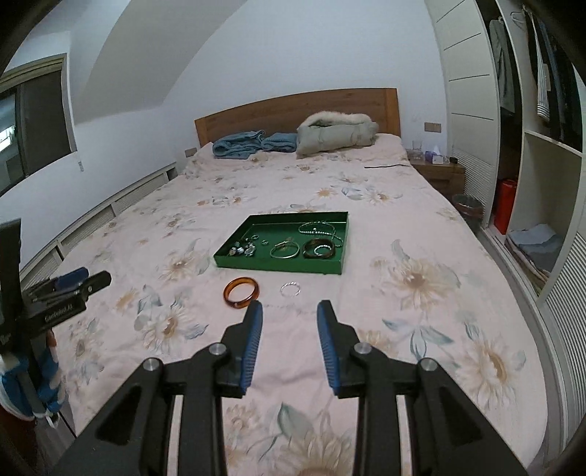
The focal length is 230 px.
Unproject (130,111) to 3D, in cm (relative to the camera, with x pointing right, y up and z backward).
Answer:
(-156.3, 131.6, -147.6)

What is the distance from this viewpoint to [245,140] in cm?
157.7

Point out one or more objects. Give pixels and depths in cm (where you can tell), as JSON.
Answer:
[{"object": "green tray", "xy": [278, 264], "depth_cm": 46.9}, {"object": "amber bangle", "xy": [242, 287]}, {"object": "silver ring", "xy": [290, 288]}]

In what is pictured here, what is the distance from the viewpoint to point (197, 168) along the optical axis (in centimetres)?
163.3

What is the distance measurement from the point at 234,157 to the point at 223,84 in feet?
2.801

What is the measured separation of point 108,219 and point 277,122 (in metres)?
1.711

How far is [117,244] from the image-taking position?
0.788 meters

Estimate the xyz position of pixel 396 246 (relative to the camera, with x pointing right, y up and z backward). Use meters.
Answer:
(0.239, -0.001, -0.470)

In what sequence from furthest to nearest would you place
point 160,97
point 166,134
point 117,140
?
point 166,134 > point 160,97 > point 117,140

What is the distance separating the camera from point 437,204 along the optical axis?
2.033ft

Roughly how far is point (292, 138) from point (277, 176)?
586 millimetres

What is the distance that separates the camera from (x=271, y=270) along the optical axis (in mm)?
483

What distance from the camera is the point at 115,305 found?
0.440 metres

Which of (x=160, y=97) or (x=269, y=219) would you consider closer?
(x=269, y=219)

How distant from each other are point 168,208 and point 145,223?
0.164 metres

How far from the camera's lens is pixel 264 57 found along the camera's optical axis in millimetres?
1433

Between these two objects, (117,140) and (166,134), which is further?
(166,134)

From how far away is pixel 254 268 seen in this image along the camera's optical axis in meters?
0.492
